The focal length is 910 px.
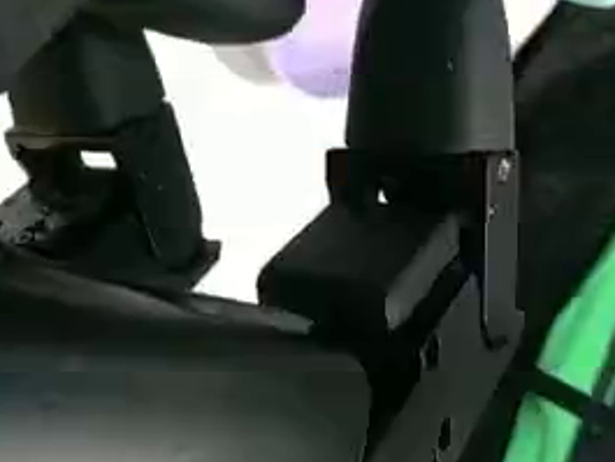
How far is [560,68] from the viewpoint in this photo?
1067 millimetres

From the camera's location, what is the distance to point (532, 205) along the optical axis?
99.3cm

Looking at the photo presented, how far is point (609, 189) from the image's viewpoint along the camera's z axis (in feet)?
3.16

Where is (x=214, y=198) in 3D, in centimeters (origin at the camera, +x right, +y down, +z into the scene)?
(-4.3, -1.6, 43.7)

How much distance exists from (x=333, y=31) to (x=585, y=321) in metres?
0.60

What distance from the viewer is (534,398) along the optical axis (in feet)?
2.90

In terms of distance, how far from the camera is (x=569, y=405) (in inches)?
34.21

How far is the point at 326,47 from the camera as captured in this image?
0.43m

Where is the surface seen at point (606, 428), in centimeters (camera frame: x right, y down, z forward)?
(28.3, 18.7, 85.3)

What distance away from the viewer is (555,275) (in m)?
0.94

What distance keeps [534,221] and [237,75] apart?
64.5 centimetres

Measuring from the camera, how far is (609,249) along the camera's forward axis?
36.71 inches

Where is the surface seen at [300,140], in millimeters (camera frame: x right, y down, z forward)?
(-3, -48, 479)

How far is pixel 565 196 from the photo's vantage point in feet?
3.22

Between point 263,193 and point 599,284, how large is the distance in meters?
0.57
